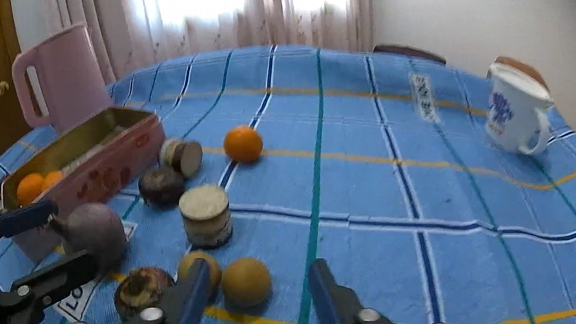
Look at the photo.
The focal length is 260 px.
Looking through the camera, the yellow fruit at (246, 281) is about 12 cm away.
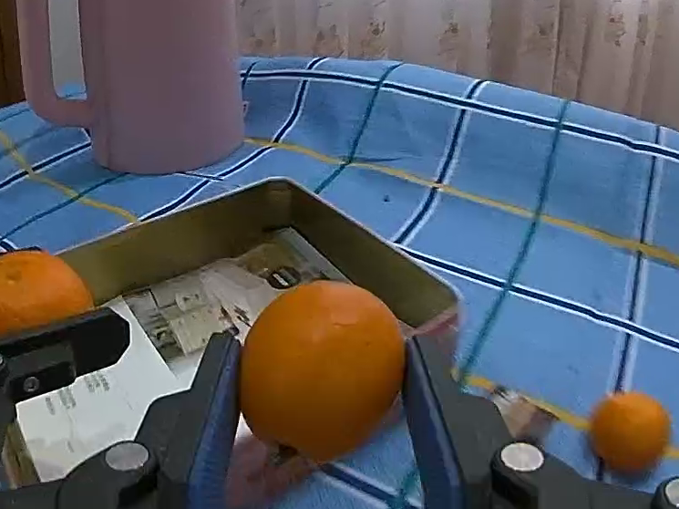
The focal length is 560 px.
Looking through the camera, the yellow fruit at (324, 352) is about 10 cm away.
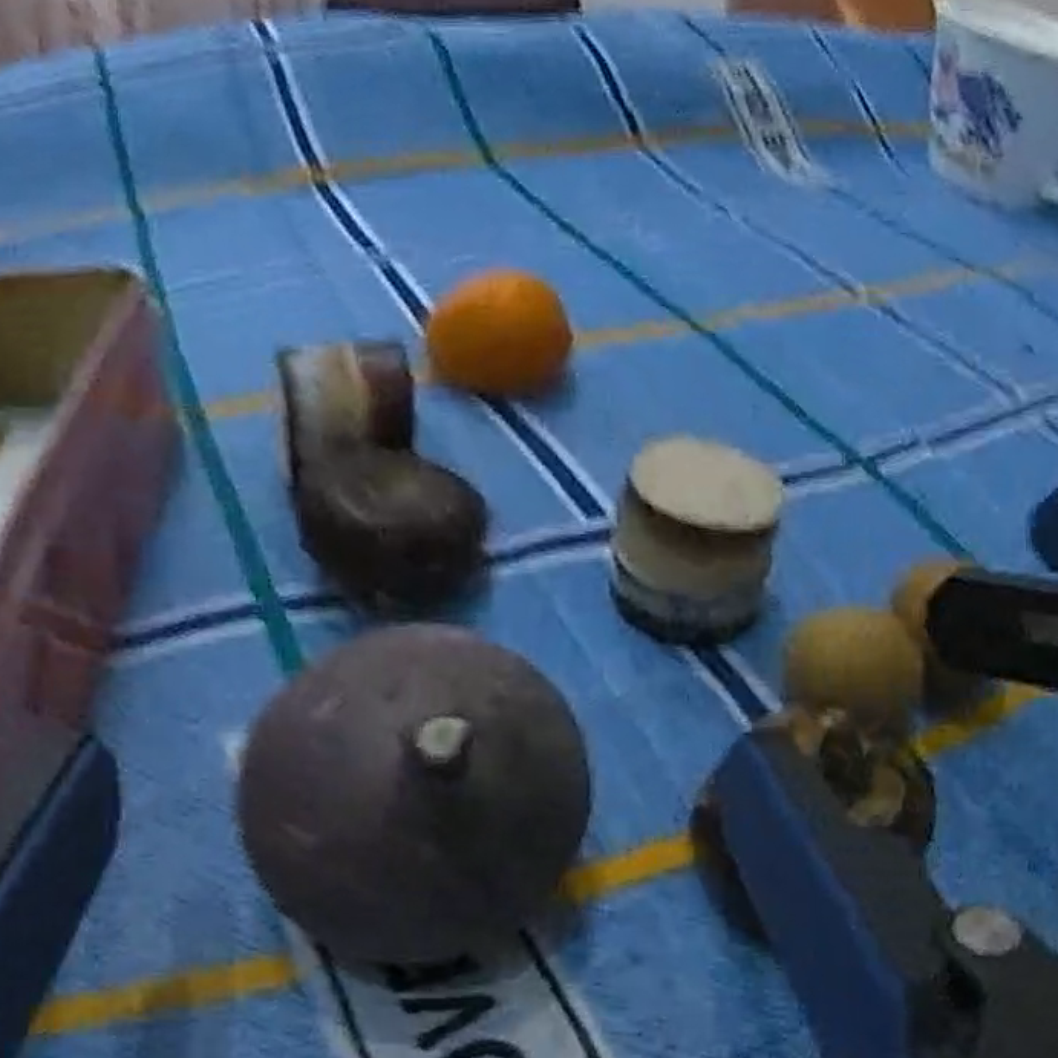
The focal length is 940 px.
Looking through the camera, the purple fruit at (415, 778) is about 11 cm away.
